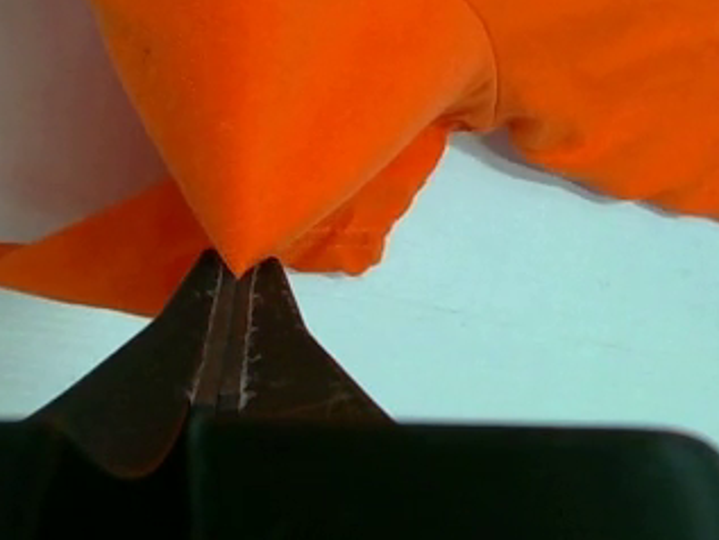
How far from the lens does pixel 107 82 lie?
24.7 cm

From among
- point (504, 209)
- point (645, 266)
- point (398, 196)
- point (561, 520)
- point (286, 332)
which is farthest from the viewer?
point (645, 266)

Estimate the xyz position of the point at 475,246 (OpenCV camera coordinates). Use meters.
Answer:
(0.043, -0.010, 0.340)

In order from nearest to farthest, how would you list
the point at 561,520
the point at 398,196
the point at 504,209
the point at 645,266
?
the point at 561,520, the point at 398,196, the point at 504,209, the point at 645,266

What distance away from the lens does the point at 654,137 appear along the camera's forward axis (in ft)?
1.18

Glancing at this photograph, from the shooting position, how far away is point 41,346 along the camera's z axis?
259 millimetres

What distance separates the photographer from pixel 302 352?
0.10 metres

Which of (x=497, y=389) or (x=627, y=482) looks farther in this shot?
(x=497, y=389)

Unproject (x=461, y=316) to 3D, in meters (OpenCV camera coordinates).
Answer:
(0.038, 0.017, 0.346)

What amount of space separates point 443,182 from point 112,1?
6.11 inches

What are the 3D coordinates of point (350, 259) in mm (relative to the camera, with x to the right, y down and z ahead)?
(-3, -4, 303)

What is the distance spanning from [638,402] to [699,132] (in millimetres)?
124

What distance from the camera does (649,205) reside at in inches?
15.22

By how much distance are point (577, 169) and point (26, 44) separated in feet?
0.68

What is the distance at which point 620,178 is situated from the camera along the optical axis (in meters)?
0.36

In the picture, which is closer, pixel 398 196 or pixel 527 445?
pixel 527 445

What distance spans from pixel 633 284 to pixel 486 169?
4.08 inches

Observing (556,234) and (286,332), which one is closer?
(286,332)

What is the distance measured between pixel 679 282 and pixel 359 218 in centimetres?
18.3

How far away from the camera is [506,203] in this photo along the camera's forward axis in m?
0.34

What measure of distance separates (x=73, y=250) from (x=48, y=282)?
1.2 cm

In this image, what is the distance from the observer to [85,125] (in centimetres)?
24.7

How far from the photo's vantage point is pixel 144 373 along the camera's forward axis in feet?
0.30
